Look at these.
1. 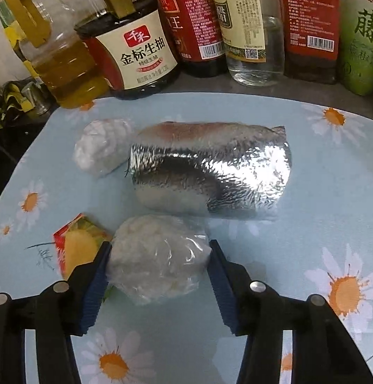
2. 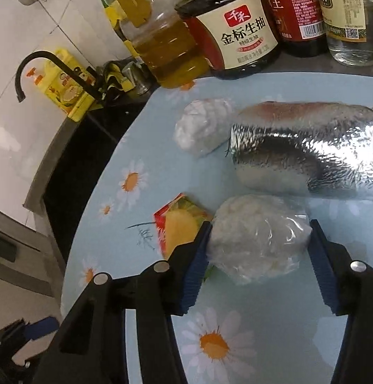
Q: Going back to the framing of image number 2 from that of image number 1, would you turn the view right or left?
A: Left
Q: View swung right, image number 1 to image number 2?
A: No
